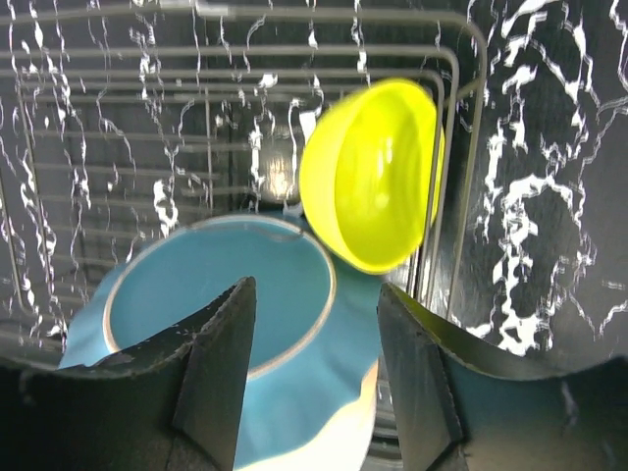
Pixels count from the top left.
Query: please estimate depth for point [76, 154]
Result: It's 37.6 cm away.
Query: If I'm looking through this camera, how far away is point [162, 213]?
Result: 36.7 cm, roughly.
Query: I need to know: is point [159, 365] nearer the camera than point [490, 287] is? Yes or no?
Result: Yes
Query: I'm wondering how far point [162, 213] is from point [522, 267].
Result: roughly 32.0 cm
